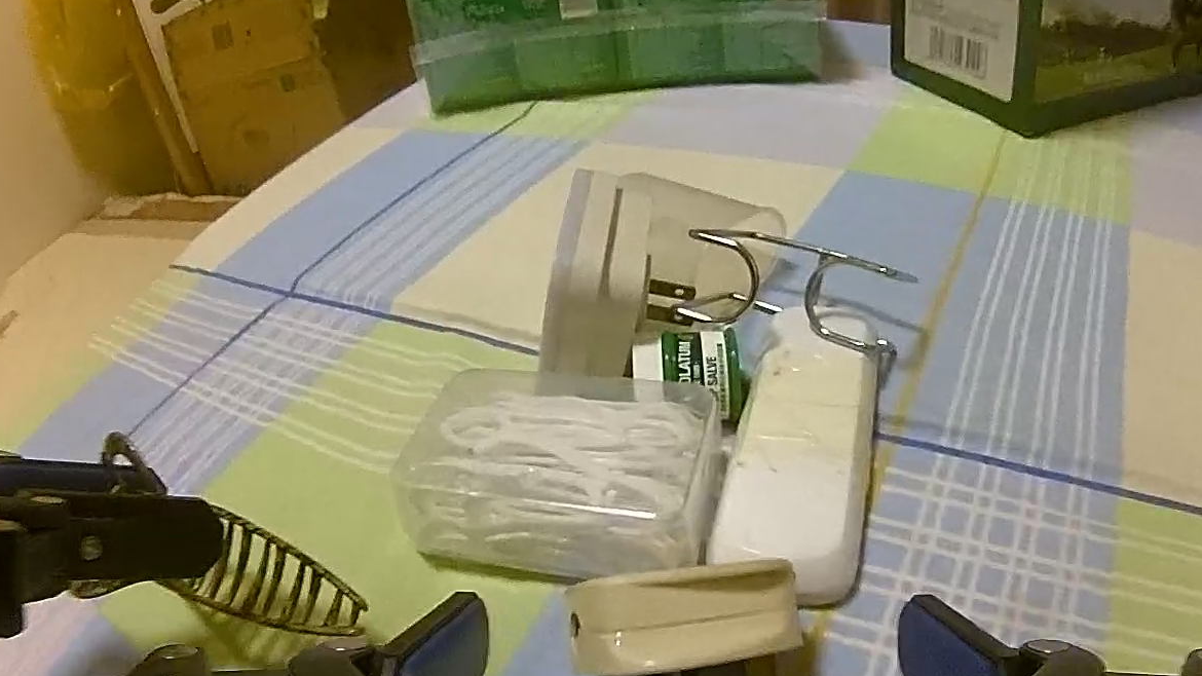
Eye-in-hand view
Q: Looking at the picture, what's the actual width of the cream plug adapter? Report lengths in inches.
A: around 0.8 inches
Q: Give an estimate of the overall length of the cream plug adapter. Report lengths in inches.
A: around 1.9 inches
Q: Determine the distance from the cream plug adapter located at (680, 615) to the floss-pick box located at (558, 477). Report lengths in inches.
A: around 2.6 inches
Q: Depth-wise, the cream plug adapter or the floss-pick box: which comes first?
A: the cream plug adapter
